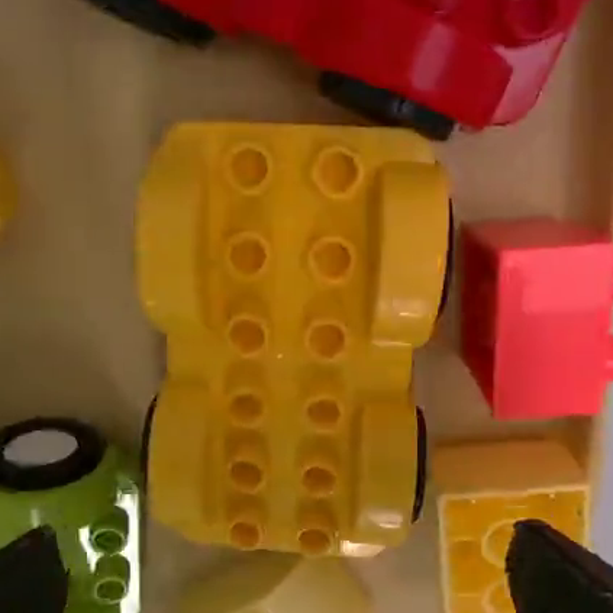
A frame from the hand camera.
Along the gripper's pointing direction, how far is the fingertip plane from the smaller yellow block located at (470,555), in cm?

around 3cm

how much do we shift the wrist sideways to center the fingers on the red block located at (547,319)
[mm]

45mm to the right

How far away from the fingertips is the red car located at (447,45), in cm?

around 9cm

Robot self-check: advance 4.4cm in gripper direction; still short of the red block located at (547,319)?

no

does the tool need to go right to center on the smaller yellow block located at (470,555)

yes

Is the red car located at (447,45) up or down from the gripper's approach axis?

up

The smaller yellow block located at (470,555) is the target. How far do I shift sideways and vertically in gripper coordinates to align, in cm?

4cm to the right, 3cm down

